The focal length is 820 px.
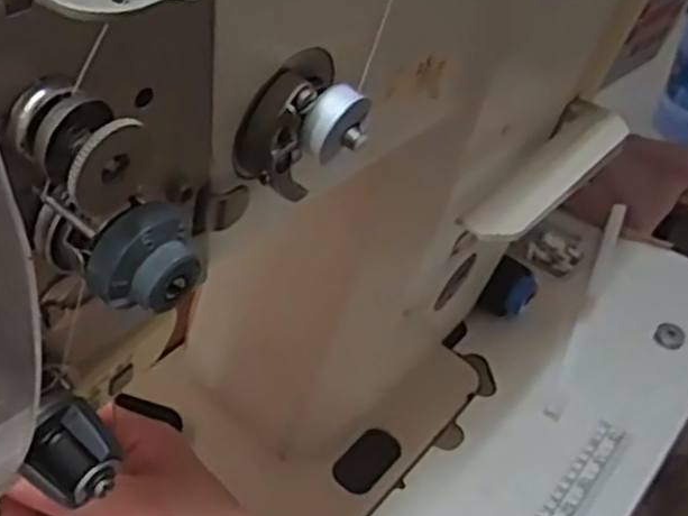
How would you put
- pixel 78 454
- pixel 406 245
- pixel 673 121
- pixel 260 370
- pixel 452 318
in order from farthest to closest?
pixel 673 121 → pixel 452 318 → pixel 260 370 → pixel 406 245 → pixel 78 454

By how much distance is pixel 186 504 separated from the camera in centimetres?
29.7

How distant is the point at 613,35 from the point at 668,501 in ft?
3.750

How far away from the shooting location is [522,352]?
0.639 meters

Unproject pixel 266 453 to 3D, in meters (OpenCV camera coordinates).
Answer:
(-0.052, 0.131, 0.545)

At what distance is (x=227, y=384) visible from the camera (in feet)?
1.784

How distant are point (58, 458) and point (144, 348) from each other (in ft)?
0.192

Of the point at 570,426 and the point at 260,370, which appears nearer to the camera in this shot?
the point at 260,370

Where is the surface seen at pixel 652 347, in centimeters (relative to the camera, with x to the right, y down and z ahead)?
(23.8, 7.0, 65.4)

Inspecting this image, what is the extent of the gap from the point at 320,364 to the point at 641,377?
0.275 m

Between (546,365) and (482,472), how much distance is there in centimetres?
12.2

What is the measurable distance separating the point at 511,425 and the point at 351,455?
11.6cm

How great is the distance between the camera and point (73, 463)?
0.187 metres

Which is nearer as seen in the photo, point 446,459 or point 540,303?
point 446,459

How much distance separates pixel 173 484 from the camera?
303mm

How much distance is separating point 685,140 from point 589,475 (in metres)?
0.480

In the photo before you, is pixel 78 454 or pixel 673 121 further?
pixel 673 121

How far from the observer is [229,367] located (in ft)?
1.761

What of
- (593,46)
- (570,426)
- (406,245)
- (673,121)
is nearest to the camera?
(406,245)

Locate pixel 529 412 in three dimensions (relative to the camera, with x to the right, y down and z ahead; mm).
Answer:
(132, 111, 598)

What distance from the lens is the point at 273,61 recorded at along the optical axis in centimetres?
21.2

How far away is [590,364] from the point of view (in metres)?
0.637

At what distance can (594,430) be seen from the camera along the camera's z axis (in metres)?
0.596
